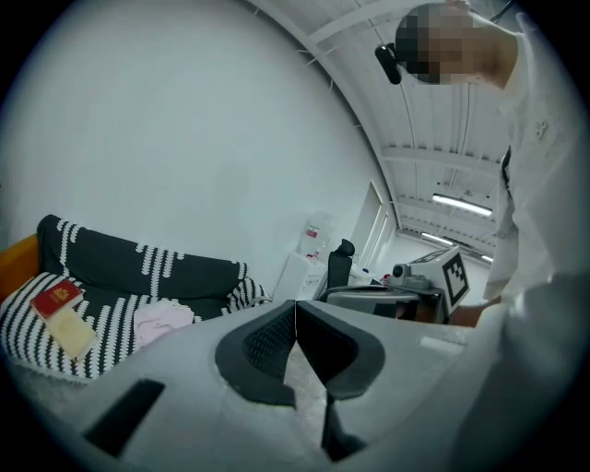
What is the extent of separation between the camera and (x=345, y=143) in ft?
5.252

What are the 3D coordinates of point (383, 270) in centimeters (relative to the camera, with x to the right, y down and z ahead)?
(348.5, 144.2, 490.1)

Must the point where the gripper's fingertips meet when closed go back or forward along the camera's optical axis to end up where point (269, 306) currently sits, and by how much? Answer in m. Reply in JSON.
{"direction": "back", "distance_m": 0.018}

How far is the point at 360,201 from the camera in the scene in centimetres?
230.2

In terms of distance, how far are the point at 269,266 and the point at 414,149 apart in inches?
109.67

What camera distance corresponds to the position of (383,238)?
4.340 meters

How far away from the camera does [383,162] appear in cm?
219.1

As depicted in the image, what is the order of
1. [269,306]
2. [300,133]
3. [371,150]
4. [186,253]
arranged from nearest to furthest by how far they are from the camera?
1. [269,306]
2. [186,253]
3. [300,133]
4. [371,150]

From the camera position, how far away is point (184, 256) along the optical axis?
2.588 ft

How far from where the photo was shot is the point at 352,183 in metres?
1.963

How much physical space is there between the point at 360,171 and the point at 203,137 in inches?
86.10

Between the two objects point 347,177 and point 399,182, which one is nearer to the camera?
point 347,177

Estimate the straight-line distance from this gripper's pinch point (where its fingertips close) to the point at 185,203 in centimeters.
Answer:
98.0

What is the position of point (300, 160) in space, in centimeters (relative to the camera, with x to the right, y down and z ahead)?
(5.5, -70.6, 124.2)

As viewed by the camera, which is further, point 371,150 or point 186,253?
point 371,150

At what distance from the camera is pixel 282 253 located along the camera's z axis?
1417 mm

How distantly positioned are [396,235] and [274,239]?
19.740ft

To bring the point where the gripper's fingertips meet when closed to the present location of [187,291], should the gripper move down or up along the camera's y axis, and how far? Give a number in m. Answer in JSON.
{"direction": "down", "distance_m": 0.340}

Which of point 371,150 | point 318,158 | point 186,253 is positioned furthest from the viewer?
point 371,150

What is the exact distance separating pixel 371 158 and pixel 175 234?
2989 mm

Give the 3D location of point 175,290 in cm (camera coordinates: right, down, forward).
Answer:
(-79.3, 37.6, 71.8)

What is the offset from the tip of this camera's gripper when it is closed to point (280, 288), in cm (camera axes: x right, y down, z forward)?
(-16.4, 52.8, 133.1)

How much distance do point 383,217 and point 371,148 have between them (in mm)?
2424

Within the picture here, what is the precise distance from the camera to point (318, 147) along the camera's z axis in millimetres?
1334

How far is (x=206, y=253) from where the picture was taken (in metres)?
0.916

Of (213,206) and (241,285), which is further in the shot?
(241,285)

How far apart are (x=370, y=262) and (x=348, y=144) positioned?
3667 millimetres
